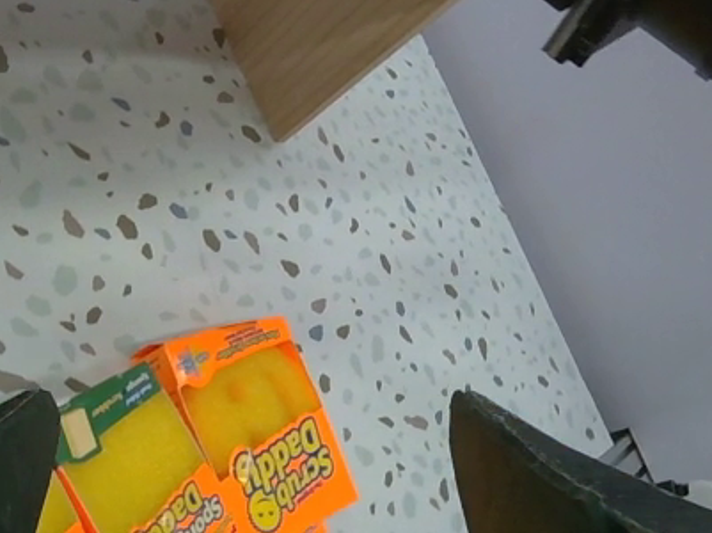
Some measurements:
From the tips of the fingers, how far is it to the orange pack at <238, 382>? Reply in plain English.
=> Distance from the fingertips to the orange pack at <238, 382>: 0.287 m.
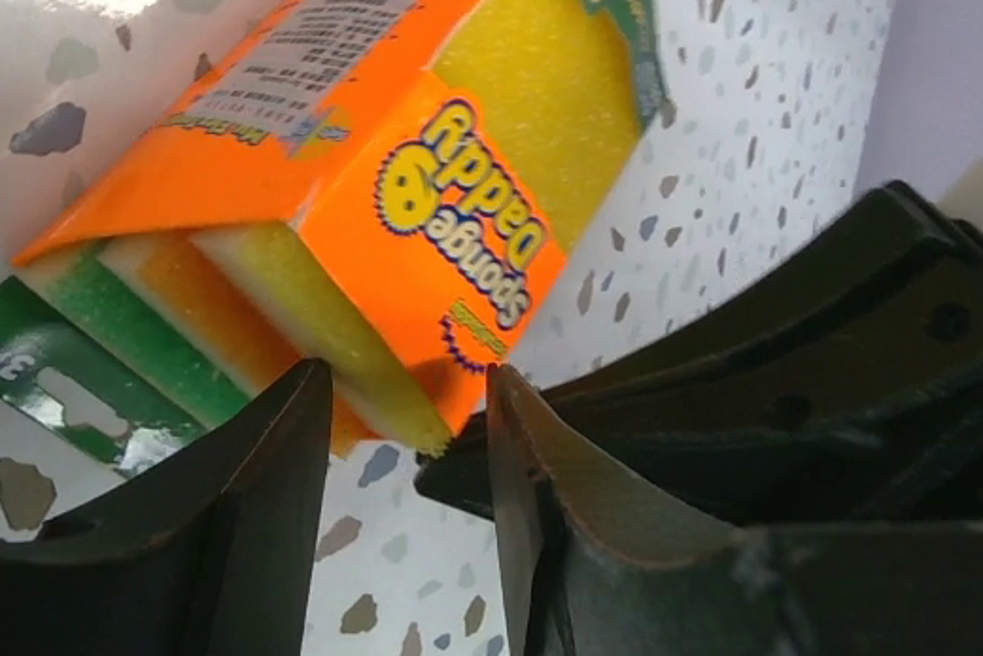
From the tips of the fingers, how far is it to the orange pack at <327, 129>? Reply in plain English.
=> Distance from the fingertips to the orange pack at <327, 129>: 0.052 m.
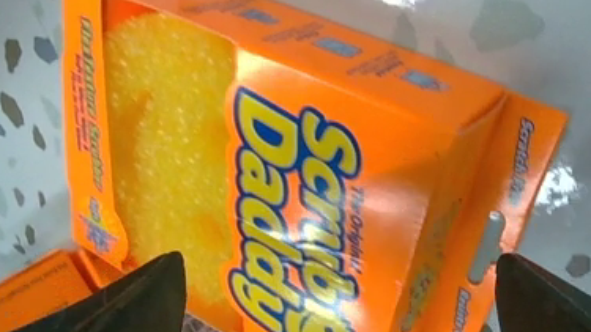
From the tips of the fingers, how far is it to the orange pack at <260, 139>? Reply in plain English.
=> Distance from the fingertips to the orange pack at <260, 139>: 0.045 m.
